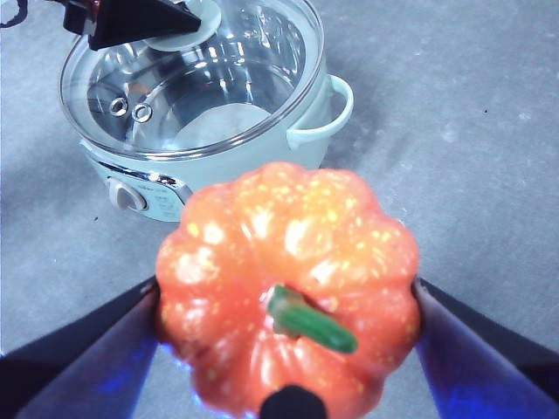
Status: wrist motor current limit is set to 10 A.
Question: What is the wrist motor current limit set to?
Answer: 10 A

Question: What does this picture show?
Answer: A gripper camera's view of a shiny orange-red pumpkin with a green stem held up close, with a light-coloured electric pot with a glass lid on a grey surface behind it.

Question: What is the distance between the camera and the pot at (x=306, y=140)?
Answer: 326 millimetres.

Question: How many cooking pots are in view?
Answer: There is one cooking pot.

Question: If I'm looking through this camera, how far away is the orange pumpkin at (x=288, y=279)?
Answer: 99 millimetres.

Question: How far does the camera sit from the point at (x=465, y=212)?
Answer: 403 millimetres.

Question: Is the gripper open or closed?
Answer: Closed around an object

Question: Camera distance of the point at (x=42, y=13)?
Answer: 671 millimetres.

